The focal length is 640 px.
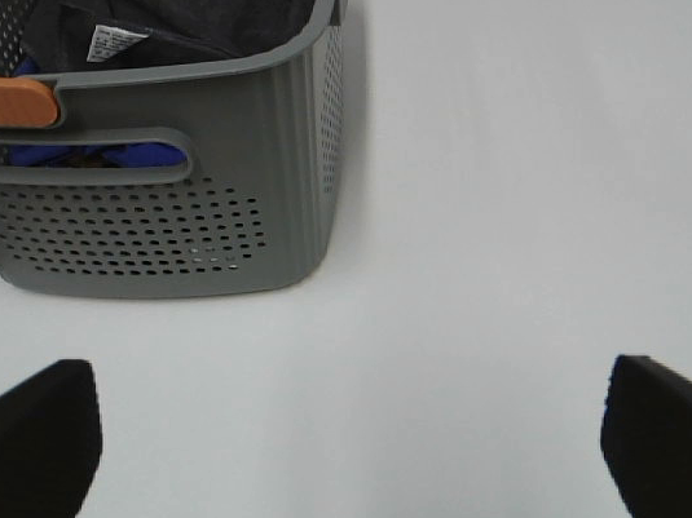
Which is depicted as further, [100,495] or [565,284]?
[565,284]

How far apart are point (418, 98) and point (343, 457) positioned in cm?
33.1

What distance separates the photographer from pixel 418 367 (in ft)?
1.325

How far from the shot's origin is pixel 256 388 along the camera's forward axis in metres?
0.401

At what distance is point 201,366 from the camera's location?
412 millimetres

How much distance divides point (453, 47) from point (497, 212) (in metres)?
0.216

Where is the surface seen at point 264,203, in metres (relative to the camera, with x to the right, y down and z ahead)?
(-0.047, -0.032, 0.367)

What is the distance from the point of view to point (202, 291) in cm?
43.2

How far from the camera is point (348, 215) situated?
0.484m

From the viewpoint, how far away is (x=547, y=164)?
511 millimetres

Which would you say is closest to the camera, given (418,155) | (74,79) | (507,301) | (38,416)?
(38,416)

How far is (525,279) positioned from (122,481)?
0.283 m

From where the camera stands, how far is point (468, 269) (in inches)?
17.68

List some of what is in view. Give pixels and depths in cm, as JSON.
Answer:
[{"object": "towel", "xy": [189, 7], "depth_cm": 47.8}, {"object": "white label", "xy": [117, 41], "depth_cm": 42.3}, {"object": "grey basket", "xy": [202, 212], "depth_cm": 36.5}]

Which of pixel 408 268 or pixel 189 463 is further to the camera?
pixel 408 268

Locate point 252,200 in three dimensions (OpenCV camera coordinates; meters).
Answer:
(-0.053, -0.033, 0.366)

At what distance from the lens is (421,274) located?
448mm

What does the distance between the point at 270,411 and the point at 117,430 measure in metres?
0.091
